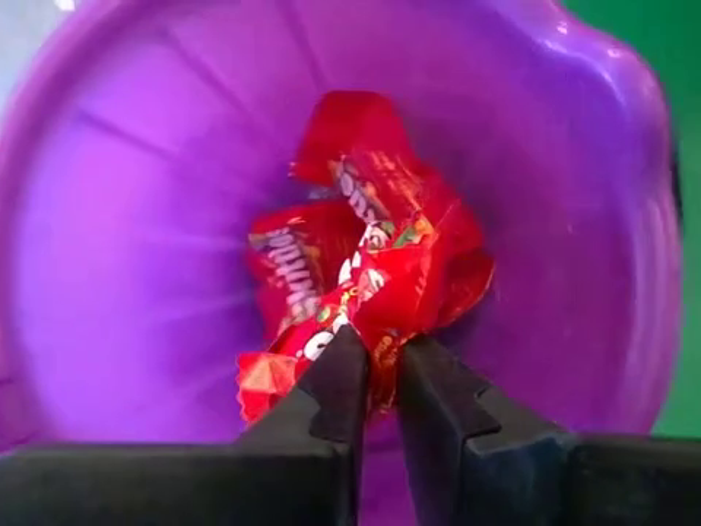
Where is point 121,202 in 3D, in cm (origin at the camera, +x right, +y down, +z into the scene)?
(-7.5, -2.0, 15.2)

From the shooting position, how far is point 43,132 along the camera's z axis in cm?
12.0

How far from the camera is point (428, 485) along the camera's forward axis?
0.237 ft

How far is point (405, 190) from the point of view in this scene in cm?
14.4

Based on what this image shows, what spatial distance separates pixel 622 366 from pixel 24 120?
0.491 feet

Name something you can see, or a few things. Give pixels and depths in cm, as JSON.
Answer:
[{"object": "purple bucket", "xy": [567, 205], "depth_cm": 11.5}]

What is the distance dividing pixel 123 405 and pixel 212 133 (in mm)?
95

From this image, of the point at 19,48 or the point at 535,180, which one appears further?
the point at 19,48

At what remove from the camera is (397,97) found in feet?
0.50

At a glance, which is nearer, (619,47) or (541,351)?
(619,47)

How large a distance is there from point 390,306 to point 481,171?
67 mm

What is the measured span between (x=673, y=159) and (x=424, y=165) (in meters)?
0.07

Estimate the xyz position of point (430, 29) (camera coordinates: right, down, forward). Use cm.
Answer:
(1.9, -5.7, 11.6)

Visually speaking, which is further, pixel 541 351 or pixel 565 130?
pixel 541 351

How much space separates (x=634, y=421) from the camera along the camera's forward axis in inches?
3.70

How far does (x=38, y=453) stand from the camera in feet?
0.11

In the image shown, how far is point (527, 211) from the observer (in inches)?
5.31

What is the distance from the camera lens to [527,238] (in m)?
0.14
